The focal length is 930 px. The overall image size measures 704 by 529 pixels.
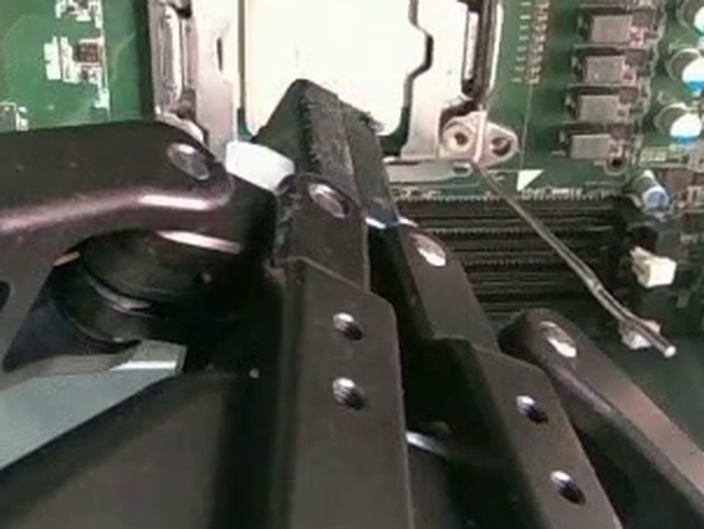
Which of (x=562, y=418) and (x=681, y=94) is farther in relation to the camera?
(x=681, y=94)

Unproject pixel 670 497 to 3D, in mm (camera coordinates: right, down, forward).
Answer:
(34, 25, 106)

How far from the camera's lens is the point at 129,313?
10.8 centimetres

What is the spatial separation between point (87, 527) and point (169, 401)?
0.058 feet

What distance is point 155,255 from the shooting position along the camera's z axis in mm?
105

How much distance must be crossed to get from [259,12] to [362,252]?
0.384ft

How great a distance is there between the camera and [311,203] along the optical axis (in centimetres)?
12.0

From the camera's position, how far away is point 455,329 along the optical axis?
0.111m

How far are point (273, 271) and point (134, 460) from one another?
3.4cm

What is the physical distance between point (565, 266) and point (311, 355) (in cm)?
19.5

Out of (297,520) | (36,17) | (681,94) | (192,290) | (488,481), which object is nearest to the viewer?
(297,520)

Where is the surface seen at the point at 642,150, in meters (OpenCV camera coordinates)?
(0.077, -0.031, 0.255)

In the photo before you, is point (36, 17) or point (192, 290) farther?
point (36, 17)

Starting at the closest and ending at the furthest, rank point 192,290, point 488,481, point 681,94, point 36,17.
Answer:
point 488,481 < point 192,290 < point 36,17 < point 681,94

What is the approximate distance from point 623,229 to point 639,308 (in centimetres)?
2.3

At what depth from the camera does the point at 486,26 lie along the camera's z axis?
0.225 meters

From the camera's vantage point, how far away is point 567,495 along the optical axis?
3.51 inches

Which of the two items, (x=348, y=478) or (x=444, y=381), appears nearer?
(x=348, y=478)

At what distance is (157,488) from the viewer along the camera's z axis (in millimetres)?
73

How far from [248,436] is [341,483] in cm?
1.1

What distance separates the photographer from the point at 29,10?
8.48 inches

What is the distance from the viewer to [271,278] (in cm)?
10.2

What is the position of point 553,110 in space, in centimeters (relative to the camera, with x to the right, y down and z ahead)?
(5.2, -4.1, 24.5)
